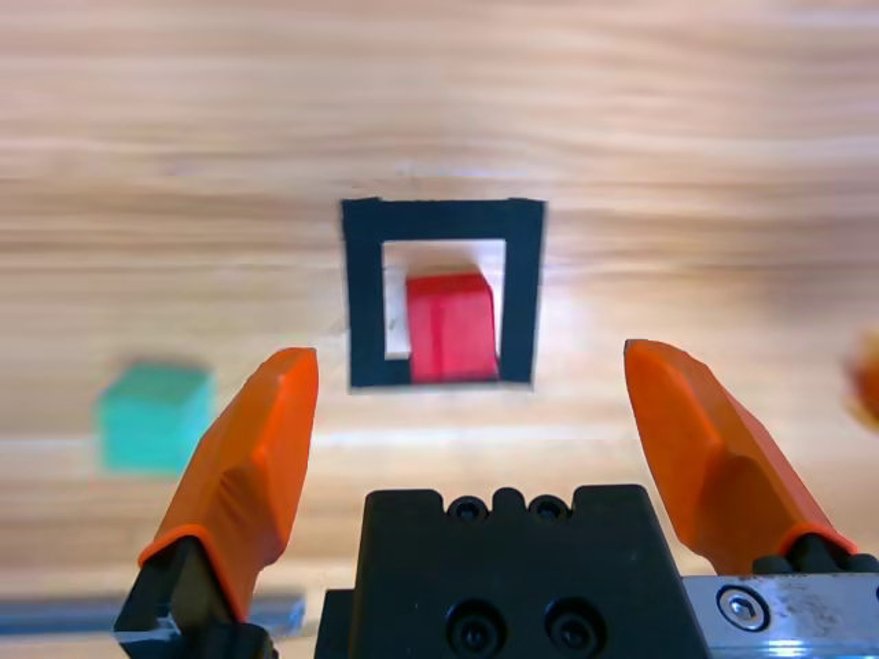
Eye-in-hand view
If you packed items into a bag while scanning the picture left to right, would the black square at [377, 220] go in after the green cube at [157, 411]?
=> Yes
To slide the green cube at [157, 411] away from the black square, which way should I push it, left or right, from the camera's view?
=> Left
